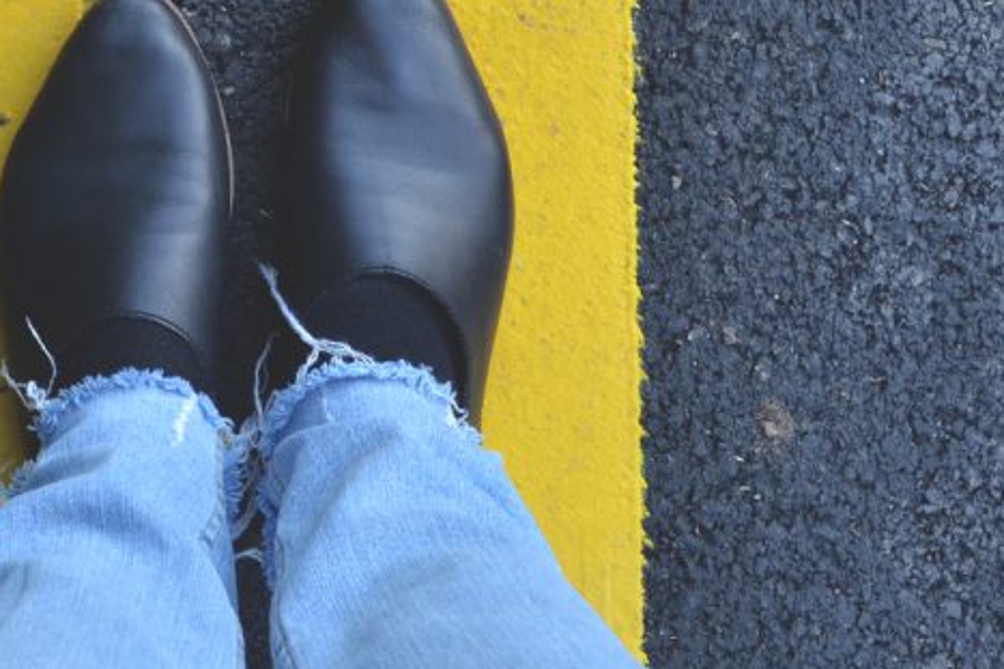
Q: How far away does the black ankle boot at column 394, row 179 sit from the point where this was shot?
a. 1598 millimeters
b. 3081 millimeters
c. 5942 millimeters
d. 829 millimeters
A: d
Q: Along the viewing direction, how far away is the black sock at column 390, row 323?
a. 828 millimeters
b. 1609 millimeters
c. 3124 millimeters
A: a
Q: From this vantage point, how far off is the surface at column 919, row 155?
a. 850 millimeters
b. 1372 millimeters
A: a
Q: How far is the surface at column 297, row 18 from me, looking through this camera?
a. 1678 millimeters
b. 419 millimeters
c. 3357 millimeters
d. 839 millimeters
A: d
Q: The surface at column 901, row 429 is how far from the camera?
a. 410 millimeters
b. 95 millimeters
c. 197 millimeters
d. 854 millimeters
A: d
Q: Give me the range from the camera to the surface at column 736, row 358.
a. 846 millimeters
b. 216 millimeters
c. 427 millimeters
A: a
